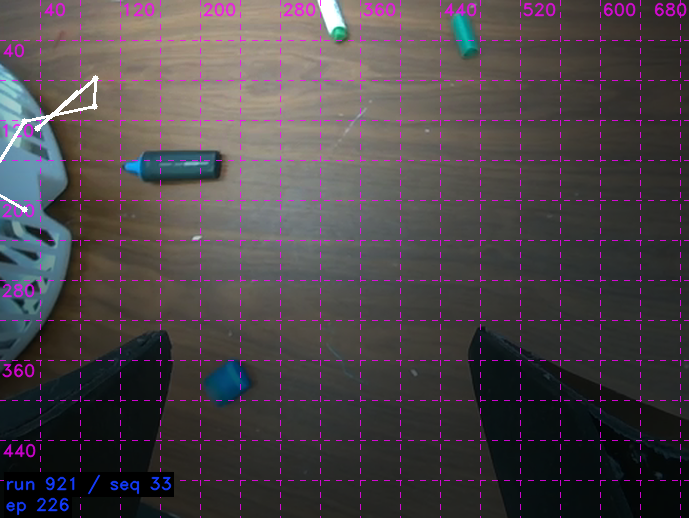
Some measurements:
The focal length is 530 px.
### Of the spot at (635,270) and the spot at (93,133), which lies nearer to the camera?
The spot at (635,270) is nearer the lens.

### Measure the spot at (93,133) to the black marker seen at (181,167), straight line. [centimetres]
Around 12.8 cm, point to point.

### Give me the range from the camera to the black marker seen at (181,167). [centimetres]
44.0 cm.

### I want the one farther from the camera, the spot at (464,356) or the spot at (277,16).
I'd go with the spot at (277,16).

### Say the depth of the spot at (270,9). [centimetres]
Roughly 45.1 cm from the viewpoint.

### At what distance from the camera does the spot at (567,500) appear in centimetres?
The camera is 9.1 cm from the spot at (567,500).

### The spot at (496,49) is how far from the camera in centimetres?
Maybe 38.2 cm.

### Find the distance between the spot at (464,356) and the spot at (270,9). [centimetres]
Straight line: 32.8 cm.

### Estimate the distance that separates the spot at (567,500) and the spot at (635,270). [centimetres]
Around 28.2 cm.

